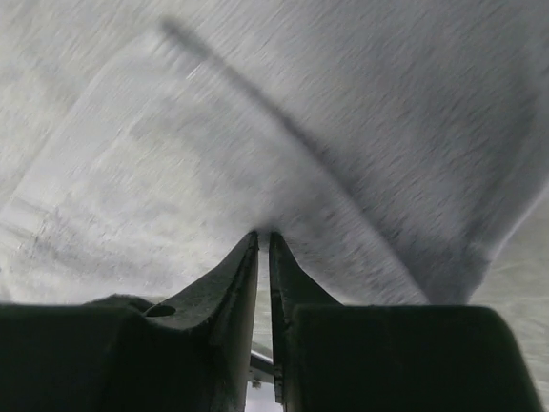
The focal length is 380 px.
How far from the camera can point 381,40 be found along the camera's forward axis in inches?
2.94

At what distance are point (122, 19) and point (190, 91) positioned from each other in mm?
30

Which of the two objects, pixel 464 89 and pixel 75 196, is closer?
pixel 464 89

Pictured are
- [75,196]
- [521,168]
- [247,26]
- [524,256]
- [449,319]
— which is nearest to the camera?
[449,319]

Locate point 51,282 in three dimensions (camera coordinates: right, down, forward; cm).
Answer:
(-13.7, 4.7, 23.0)

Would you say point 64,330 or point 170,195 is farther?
point 170,195

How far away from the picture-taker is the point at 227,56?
0.285 ft

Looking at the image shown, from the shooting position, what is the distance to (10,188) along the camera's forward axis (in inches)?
6.75

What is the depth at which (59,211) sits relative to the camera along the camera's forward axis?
17.5cm

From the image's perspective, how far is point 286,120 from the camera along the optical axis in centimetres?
10.9

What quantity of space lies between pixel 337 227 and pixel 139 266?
0.112 metres

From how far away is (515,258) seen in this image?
13.9cm

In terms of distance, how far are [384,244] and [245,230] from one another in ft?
0.187

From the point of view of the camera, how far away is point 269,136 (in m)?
0.116

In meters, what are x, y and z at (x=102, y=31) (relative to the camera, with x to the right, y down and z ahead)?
(-0.040, -0.040, 0.085)

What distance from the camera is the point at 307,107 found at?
10.3cm

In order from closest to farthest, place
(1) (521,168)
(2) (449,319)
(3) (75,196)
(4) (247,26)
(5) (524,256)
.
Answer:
(2) (449,319) < (4) (247,26) < (1) (521,168) < (5) (524,256) < (3) (75,196)

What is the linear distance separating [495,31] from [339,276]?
0.382 ft

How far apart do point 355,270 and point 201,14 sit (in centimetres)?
11.8

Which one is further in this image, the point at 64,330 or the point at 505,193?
the point at 505,193

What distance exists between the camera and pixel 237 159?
0.128 m

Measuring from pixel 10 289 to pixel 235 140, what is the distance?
0.204 meters

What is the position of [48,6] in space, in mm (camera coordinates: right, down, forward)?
(-50, -44, 81)
